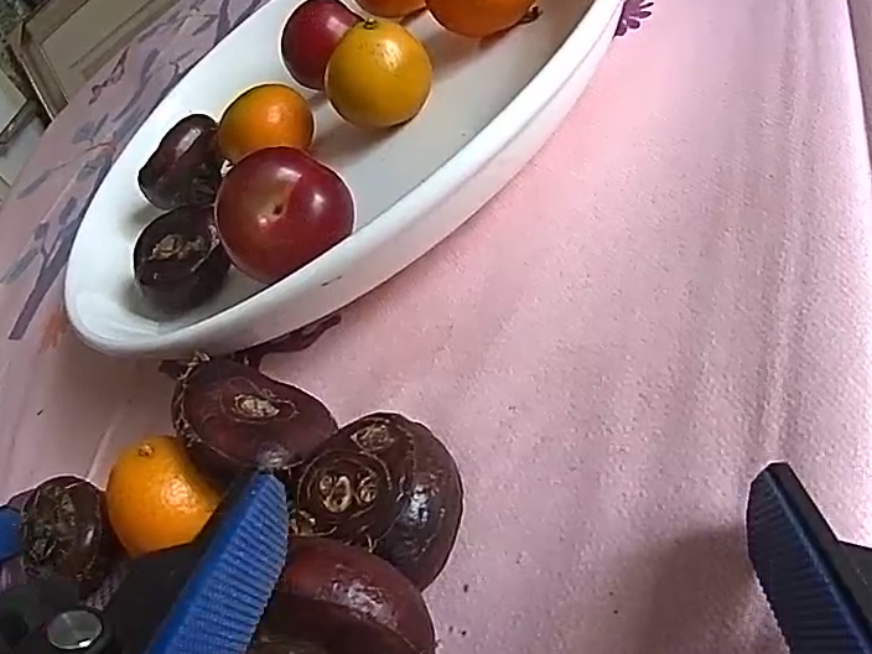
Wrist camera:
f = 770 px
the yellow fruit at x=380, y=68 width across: 1.4 inches
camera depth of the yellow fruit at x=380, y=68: 9.6 inches
